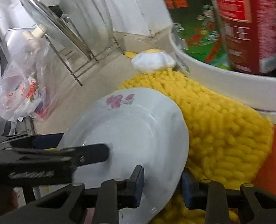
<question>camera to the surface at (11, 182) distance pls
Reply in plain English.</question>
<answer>From where the picture was taken, the surface at (11, 182) is about 0.110 metres away.</answer>
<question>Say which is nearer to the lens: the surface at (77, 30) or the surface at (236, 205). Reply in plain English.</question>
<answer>Between the surface at (77, 30) and the surface at (236, 205), the one more in the foreground is the surface at (236, 205).</answer>
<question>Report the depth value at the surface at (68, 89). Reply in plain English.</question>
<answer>Seen from the camera, the surface at (68, 89) lies at a depth of 0.415 metres.</answer>
